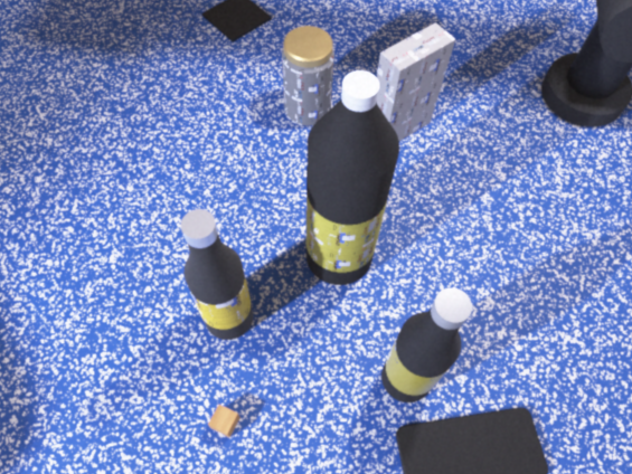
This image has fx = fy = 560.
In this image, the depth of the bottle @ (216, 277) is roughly 53.6 centimetres.
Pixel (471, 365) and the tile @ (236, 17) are 66.8 centimetres apart.
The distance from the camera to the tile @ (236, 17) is 93.5 centimetres.
